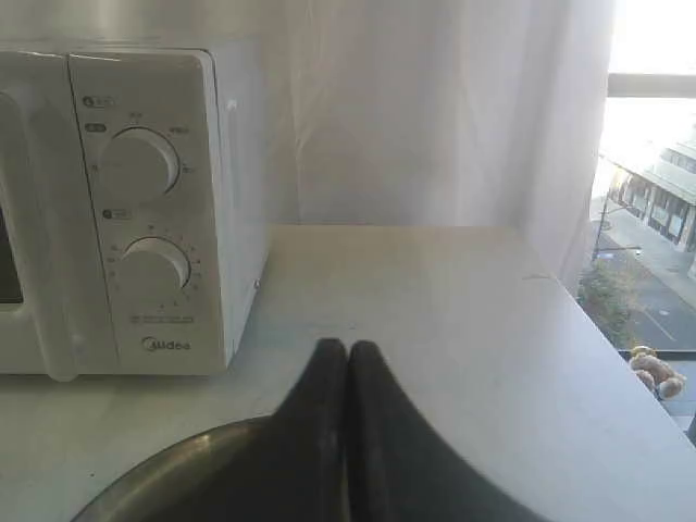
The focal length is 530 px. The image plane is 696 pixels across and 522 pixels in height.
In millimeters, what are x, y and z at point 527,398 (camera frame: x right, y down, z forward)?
(150, 133, 446)

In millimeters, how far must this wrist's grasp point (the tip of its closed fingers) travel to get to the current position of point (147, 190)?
268

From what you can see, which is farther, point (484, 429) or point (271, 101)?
point (271, 101)

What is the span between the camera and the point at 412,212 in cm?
87.2

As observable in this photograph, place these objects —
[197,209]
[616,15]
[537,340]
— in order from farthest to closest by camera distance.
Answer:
[616,15]
[537,340]
[197,209]

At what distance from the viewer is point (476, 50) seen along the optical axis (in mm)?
761

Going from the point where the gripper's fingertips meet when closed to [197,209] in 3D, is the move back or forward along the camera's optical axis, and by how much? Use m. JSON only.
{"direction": "forward", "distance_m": 0.245}

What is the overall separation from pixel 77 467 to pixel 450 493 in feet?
1.249

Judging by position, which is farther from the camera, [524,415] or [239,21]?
[239,21]

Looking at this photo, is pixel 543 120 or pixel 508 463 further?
pixel 543 120

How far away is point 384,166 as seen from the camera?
84.3 cm

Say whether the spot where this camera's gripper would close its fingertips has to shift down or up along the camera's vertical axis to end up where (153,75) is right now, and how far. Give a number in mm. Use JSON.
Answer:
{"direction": "up", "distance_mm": 131}

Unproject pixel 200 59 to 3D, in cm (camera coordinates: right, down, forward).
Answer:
(-9.1, -11.2, 33.7)

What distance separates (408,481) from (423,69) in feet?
2.511

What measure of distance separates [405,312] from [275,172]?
0.373m

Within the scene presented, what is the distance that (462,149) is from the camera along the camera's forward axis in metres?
0.824

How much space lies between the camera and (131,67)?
32.5cm

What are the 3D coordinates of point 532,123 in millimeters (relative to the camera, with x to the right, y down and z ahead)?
(276, -170, 800)

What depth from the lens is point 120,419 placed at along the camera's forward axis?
0.410 m

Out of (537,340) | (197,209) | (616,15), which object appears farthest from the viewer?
(616,15)

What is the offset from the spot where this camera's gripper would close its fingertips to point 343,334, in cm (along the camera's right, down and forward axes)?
(-0.3, 6.3, 40.8)

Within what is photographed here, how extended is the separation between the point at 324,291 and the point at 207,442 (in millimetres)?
275

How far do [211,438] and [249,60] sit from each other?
0.333m

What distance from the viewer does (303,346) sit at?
0.508m

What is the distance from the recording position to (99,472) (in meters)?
0.363

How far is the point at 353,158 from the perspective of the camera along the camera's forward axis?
83.9 centimetres

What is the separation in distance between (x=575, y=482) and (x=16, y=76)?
1.443 feet
